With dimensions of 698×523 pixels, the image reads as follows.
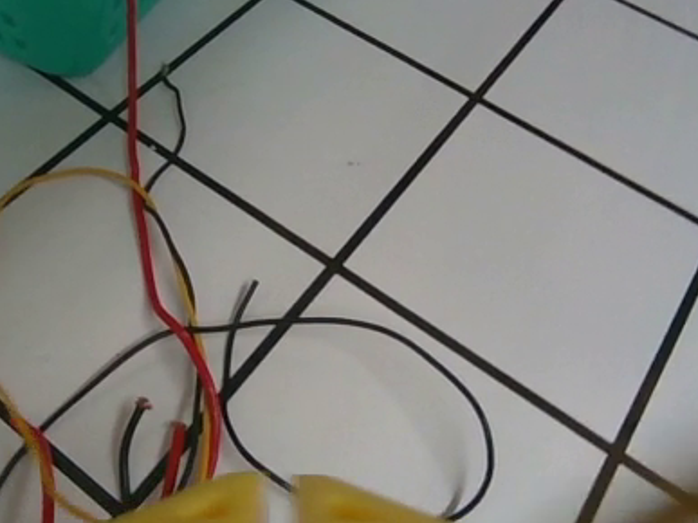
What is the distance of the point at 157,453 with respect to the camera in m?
0.193

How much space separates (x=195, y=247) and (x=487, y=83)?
139 mm

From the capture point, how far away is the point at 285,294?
22.6 centimetres

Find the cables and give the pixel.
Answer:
(154,300)

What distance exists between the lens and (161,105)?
0.848 feet

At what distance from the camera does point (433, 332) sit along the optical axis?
0.228m

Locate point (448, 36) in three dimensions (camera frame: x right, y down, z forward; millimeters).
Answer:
(41, -94, 303)

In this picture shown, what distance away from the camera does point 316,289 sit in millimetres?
229

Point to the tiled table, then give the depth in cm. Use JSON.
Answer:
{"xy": [560, 229], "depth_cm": 25.8}

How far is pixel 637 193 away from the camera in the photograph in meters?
0.273

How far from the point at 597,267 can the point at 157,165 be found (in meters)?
0.155

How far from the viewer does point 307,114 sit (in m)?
0.268

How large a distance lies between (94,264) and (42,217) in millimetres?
26

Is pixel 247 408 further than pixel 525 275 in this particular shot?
No

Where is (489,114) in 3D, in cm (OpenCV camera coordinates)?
(5.4, -5.7, 28.2)

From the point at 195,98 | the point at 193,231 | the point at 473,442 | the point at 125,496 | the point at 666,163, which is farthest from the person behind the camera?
the point at 666,163

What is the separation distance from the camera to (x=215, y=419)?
0.648 ft

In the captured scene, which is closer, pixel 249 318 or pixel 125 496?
pixel 125 496

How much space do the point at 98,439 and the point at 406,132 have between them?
15.5cm
